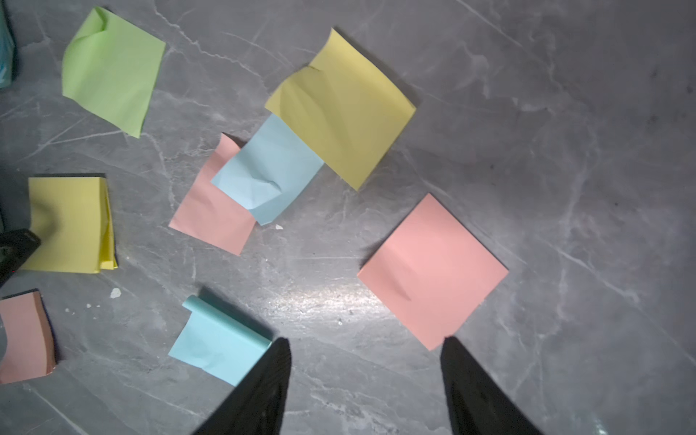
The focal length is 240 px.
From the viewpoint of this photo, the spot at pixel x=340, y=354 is 0.201 meters away.
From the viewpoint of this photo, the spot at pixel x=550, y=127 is 0.156 meters away.
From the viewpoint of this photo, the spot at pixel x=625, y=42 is 0.143 meters away.
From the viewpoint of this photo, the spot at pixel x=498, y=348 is 0.180 meters away.
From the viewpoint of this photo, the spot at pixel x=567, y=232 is 0.163 meters away.
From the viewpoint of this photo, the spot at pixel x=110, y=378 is 0.244 meters away.
